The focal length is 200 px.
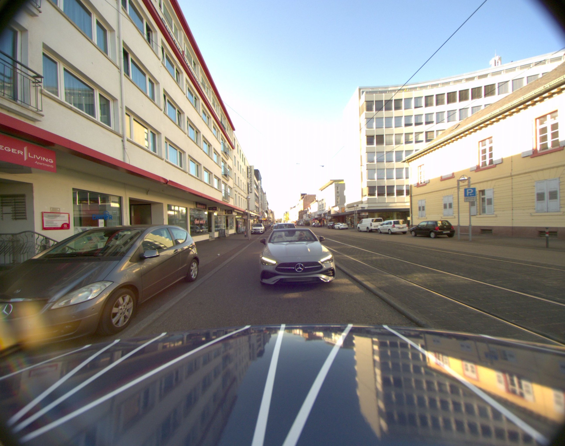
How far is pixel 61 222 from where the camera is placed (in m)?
5.90

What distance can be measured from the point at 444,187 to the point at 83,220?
2720 cm

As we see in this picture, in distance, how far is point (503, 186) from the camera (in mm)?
14524

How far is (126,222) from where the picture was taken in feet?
27.7

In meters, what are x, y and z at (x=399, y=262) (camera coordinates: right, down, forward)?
(4.34, 1.39, 7.45)

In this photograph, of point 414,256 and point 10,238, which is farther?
point 414,256

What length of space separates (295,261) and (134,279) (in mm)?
2978

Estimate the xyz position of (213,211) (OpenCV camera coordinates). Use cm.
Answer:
(-646, -131, 1830)

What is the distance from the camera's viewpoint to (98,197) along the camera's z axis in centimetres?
718

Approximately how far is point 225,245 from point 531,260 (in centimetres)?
1624

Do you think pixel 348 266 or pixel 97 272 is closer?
pixel 97 272

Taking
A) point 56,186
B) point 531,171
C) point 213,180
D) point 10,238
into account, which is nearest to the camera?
point 10,238

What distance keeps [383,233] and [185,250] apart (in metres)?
24.7

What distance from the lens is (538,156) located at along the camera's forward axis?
12516 millimetres

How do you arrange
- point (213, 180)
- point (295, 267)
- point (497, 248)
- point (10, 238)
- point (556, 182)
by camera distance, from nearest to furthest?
point (295, 267) < point (10, 238) < point (497, 248) < point (556, 182) < point (213, 180)

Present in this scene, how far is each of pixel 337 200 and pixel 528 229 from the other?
44.9 m

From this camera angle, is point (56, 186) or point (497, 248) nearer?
point (56, 186)

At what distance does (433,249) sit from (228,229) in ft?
71.7

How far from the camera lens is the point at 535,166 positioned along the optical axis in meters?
12.7

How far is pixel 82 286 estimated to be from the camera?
8.85 feet

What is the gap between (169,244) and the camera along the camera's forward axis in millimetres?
4598

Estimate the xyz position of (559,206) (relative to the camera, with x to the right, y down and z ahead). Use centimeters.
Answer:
(1626, -111, 1169)

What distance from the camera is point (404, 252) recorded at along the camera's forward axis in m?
9.61
